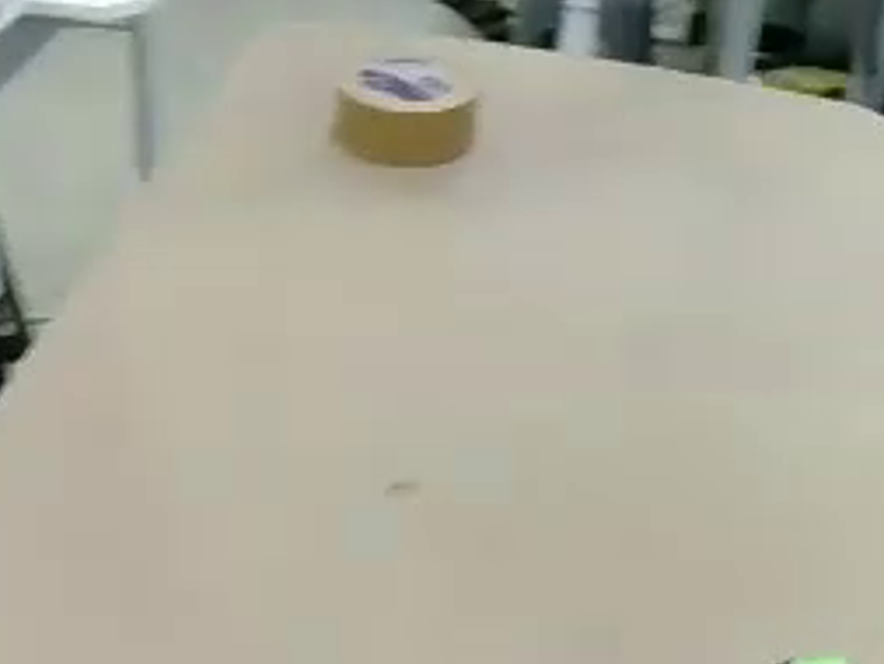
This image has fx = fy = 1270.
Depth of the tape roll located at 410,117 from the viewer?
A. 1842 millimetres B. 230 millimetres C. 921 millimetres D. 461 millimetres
C

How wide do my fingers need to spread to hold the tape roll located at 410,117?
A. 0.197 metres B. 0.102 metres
B

